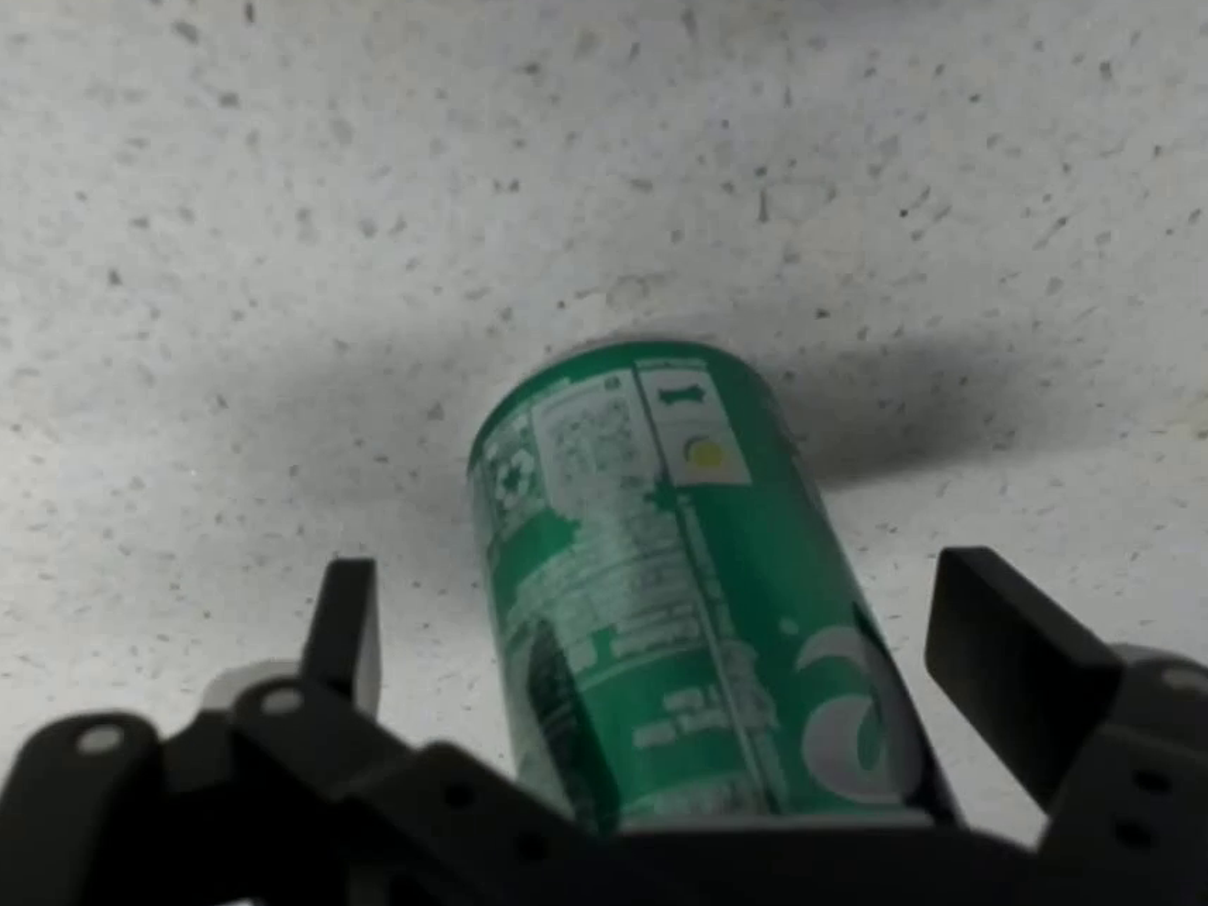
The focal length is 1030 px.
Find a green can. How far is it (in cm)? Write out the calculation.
Pixel: (677, 588)
Opposite edges: (494, 627), (848, 567)
Size in pixels = √((848 - 494)² + (627 - 567)²) = 359 px
Actual size ≈ 5.3 cm
Depth = focal length × actual size / size in pixels = 1030 × 5.3 / 359 = 15.2 cm
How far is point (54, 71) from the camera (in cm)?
13.0
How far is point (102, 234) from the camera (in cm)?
14.8
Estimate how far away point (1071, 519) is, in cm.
23.0
